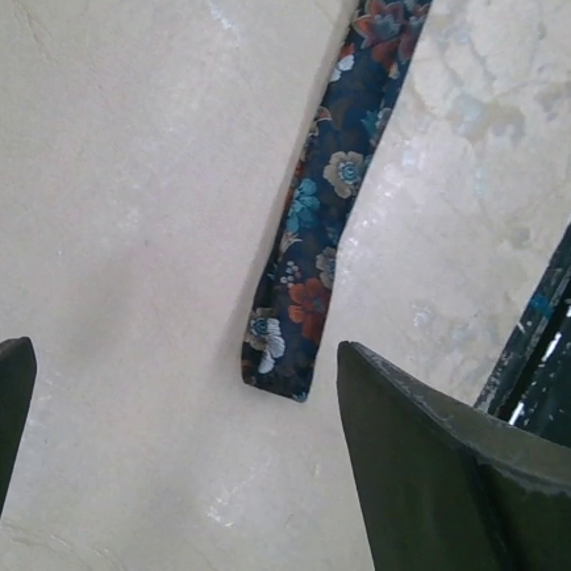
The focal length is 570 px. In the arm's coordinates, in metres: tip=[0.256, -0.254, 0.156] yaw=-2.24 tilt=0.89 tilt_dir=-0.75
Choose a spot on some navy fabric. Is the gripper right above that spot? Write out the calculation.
Navy fabric: at (379, 17)
Where the gripper would land: (163, 317)
Offset right in the picture ≈ 0.109 m
Offset up in the picture ≈ 0.157 m
Picture right, in the arm's axes = (cos(yaw), sin(yaw)) = (cos(-2.24), sin(-2.24)) = (-0.620, -0.784)
Picture up, in the arm's axes = (-sin(yaw), cos(yaw)) = (0.784, -0.620)
Move = offset right × picture right + offset up × picture up = 0.109 × (-0.620, -0.784) + 0.157 × (0.784, -0.620) = (0.056, -0.183) m
Goal = tip + move = (0.256, -0.254) + (0.056, -0.183) = (0.312, -0.437) m
Length of the move = √(0.056² + (-0.183)²) = 0.191 m
Lined up (within 0.02 m)? 0.191 ≥ 0.02, so no
